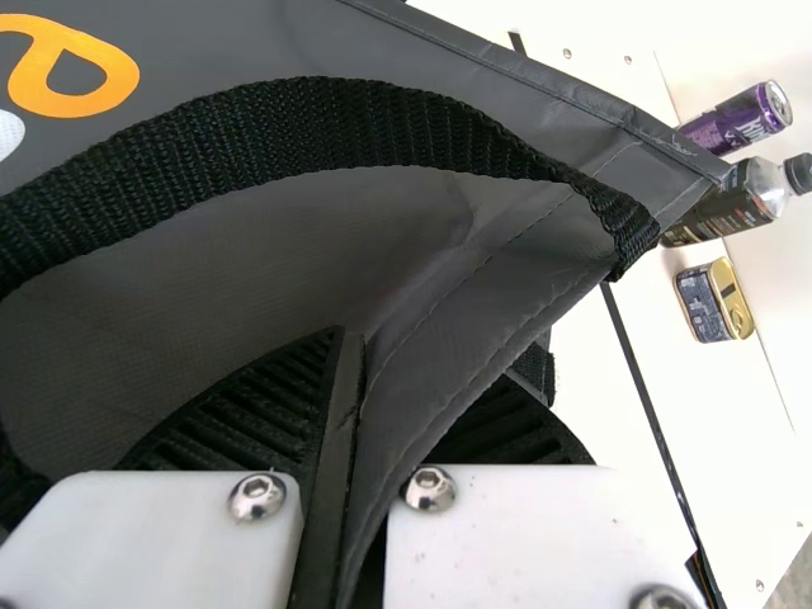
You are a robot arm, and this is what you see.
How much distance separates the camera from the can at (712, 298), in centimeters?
58.1 cm

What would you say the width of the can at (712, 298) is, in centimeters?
7.3 cm

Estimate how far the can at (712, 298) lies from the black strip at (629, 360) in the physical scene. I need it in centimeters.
15.2 cm

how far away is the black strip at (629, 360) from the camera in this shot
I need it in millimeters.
524 mm

